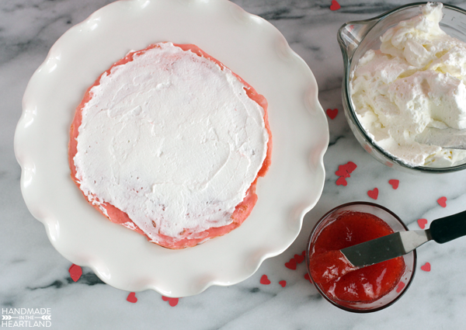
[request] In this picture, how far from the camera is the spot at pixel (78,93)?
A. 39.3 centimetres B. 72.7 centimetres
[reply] A
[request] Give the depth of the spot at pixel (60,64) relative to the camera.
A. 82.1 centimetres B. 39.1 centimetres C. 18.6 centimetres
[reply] B
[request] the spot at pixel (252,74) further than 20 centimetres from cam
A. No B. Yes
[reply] B
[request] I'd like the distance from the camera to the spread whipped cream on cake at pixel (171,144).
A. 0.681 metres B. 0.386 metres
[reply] B
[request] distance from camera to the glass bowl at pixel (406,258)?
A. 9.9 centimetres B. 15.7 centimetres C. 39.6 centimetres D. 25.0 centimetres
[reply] C
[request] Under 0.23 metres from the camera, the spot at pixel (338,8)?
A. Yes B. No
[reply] B
